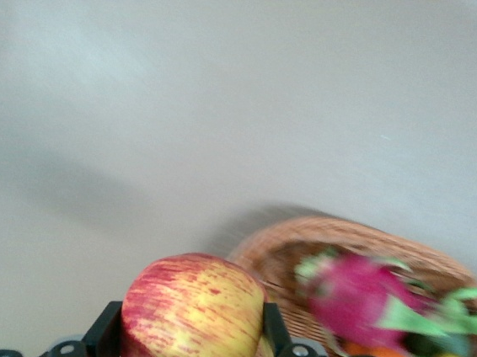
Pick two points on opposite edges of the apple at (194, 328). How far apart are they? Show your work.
Physical size ≈ 5.8 cm
Opposite edges: (121, 328), (261, 328)
Apparent size = 261 − 121 = 140 px
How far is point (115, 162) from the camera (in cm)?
43.1
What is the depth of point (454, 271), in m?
0.370
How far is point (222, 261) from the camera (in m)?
0.150
